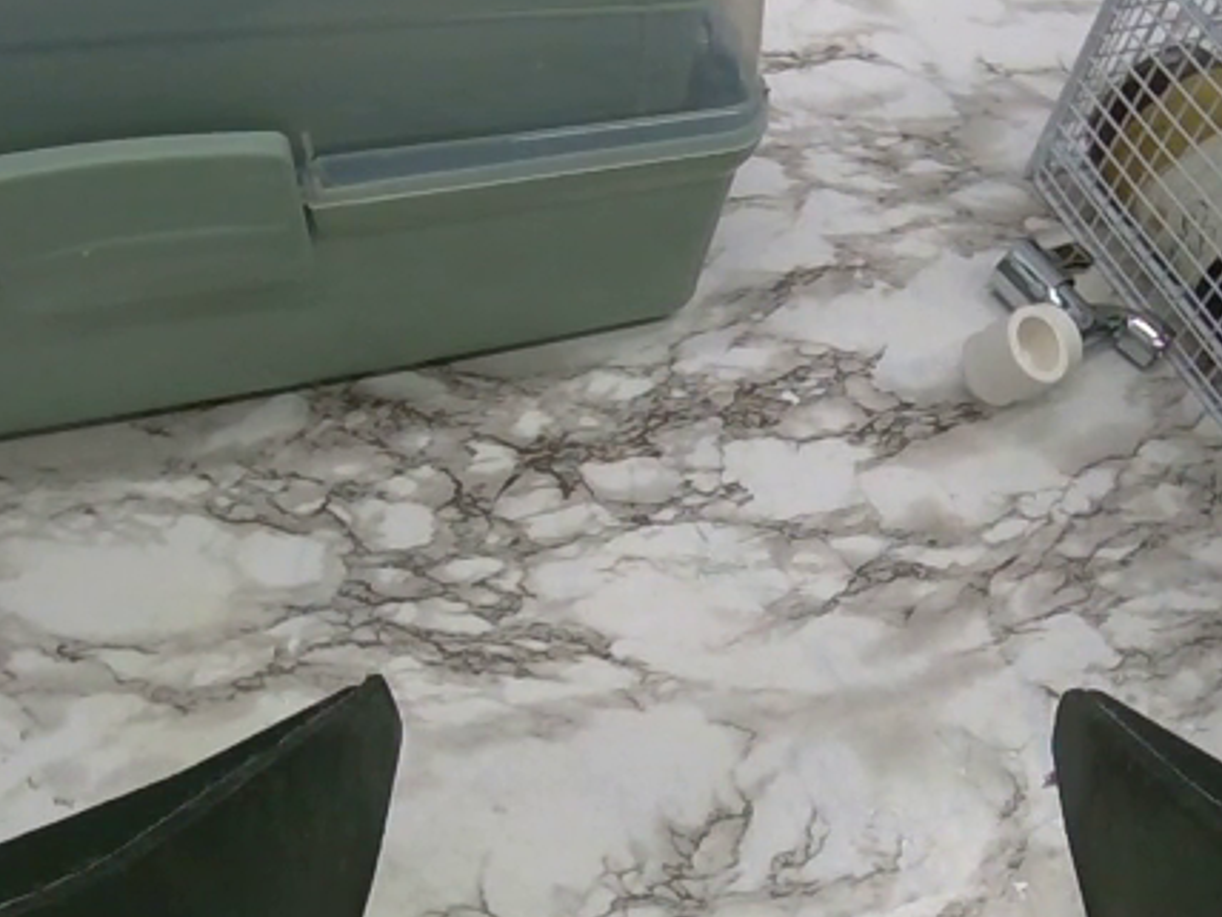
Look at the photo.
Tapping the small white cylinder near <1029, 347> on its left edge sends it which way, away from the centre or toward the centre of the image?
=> Away from the centre
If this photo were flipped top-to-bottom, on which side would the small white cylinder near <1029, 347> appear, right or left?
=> Right
